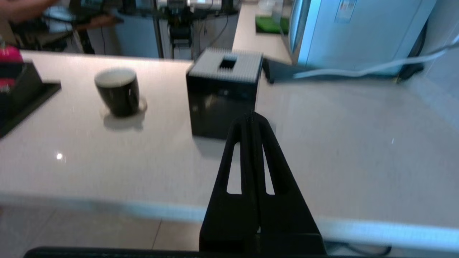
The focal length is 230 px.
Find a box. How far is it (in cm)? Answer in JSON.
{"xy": [222, 96], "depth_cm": 42.6}
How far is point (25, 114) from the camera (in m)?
0.538
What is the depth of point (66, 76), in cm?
69.4
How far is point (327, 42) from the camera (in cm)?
70.5
